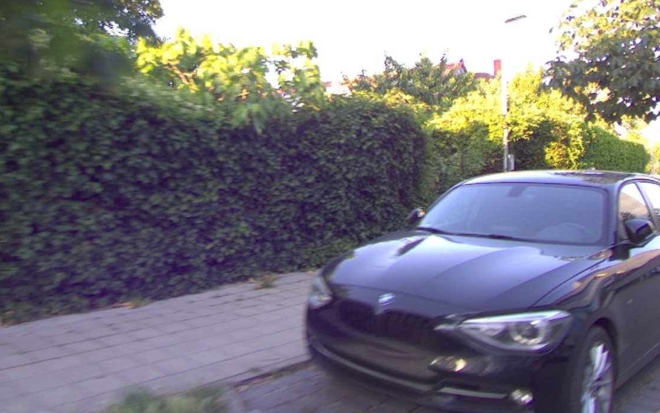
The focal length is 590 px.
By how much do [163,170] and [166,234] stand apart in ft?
2.33

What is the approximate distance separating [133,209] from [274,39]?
11.1ft

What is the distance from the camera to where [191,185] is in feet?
22.5

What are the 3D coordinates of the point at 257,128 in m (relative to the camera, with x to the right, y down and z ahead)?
(-0.95, -0.97, 7.53)

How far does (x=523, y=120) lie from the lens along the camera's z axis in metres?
13.9

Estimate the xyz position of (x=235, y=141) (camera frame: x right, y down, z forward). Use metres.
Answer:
(-1.19, -0.78, 7.25)

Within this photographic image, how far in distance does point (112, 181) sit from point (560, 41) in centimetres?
750

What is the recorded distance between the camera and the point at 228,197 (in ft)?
23.9

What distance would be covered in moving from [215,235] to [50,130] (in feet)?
8.30

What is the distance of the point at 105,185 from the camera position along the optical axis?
5.94 meters

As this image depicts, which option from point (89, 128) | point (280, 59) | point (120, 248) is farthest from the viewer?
point (280, 59)

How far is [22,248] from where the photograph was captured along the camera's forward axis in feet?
17.1

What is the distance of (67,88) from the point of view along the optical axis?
213 inches

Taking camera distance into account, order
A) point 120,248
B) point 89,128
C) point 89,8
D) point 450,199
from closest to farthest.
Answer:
1. point 89,8
2. point 450,199
3. point 89,128
4. point 120,248

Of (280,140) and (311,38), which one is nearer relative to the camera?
(280,140)

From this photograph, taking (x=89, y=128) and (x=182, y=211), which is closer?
(x=89, y=128)

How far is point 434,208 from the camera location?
5.02 m

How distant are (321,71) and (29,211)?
4.66 metres

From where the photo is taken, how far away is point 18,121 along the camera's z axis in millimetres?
4963

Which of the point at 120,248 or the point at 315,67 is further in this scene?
the point at 315,67

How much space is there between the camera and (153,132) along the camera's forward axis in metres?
6.21

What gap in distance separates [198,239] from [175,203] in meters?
0.63

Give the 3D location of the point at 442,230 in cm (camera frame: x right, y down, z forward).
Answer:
(80, 16, 454)
